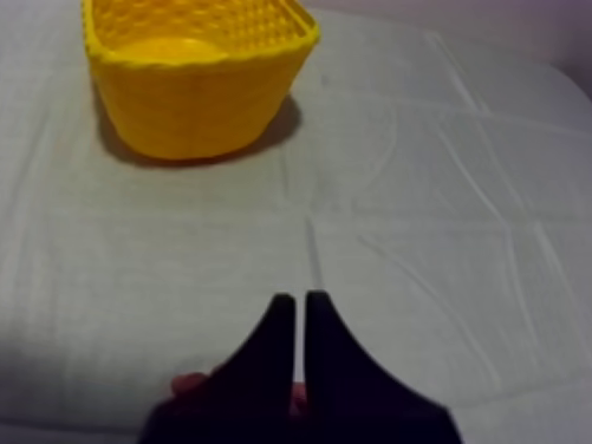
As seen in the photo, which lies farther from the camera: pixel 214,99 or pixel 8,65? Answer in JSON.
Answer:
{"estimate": "pixel 8,65"}
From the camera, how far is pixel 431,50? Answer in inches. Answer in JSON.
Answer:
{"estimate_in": 22.9}
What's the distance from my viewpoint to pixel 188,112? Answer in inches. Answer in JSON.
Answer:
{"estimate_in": 12.1}
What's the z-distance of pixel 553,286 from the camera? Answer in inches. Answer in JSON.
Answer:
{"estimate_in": 14.2}
